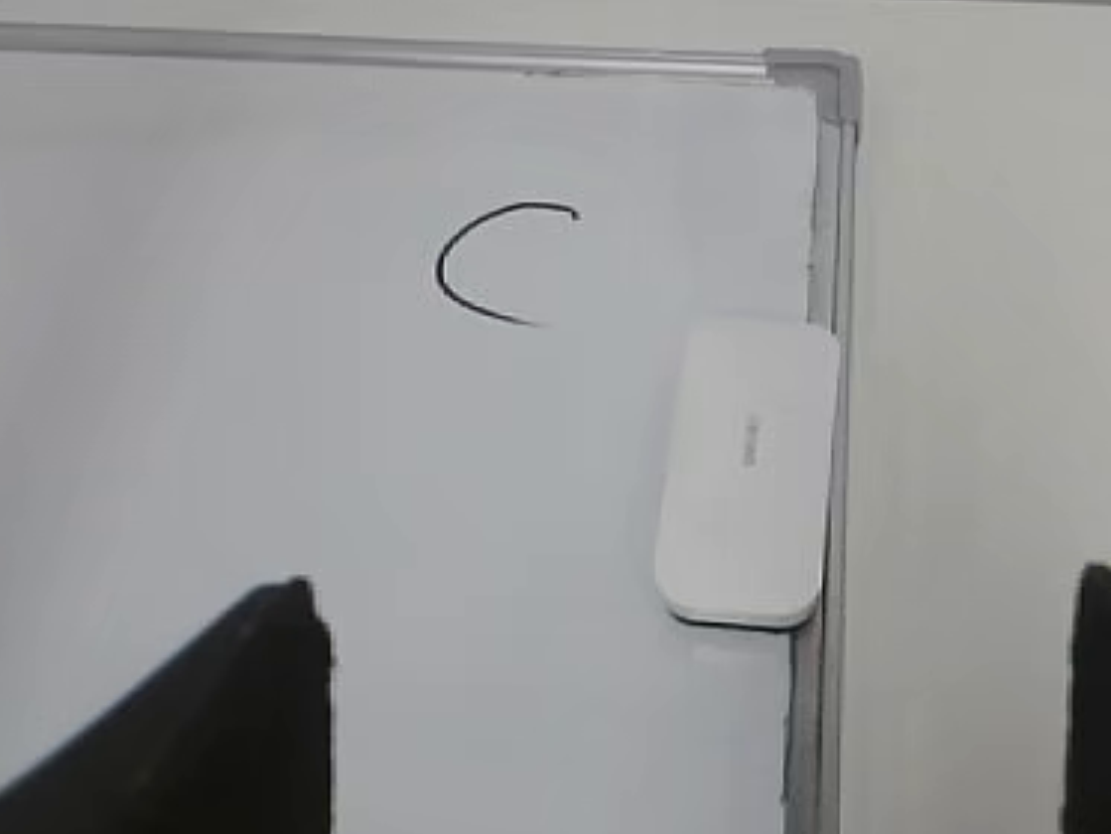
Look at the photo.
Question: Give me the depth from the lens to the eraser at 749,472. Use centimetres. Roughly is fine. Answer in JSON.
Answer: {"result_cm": 55}

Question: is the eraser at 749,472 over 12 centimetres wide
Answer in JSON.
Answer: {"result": false}

